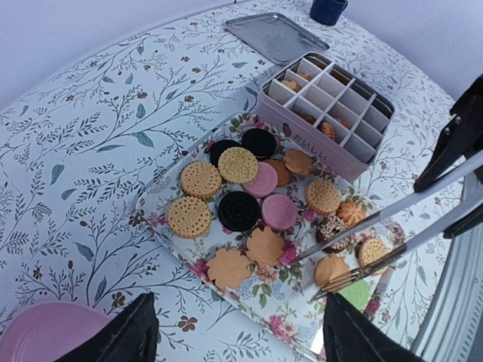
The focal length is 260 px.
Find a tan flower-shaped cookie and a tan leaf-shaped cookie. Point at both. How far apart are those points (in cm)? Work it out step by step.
Tan flower-shaped cookie: pixel (229, 271), depth ≈ 24.6 cm
Tan leaf-shaped cookie: pixel (264, 244), depth ≈ 26.4 cm
Difference in the image plane ≈ 4.3 cm
Depth difference = 26.4 - 24.6 = 1.8 cm
Distance = √(difference in the image plane² + depth difference²) = √(4.3² + 1.8²) = 4.7 cm
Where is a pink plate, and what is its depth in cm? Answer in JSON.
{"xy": [50, 328], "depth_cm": 18.3}
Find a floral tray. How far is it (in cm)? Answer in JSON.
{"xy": [274, 298], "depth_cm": 25.1}
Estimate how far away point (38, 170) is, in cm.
27.6
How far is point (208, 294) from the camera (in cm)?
24.7
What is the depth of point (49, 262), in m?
0.227
